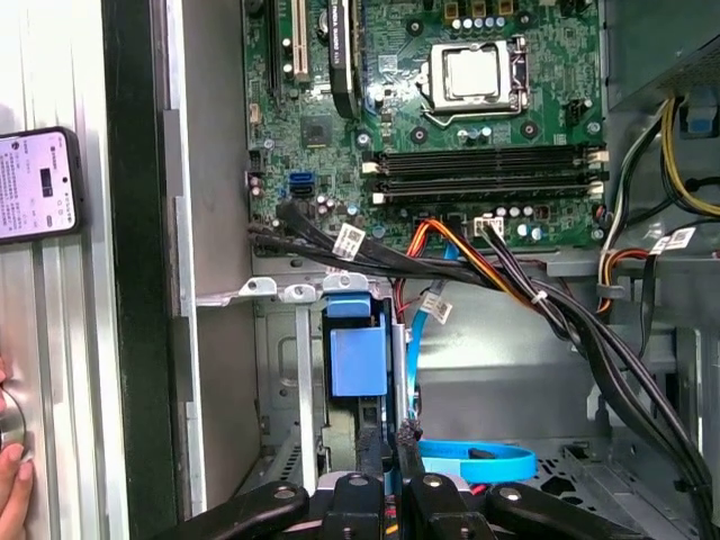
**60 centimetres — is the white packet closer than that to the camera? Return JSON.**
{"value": null}

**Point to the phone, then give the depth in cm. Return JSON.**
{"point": [33, 186], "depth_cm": 32.6}

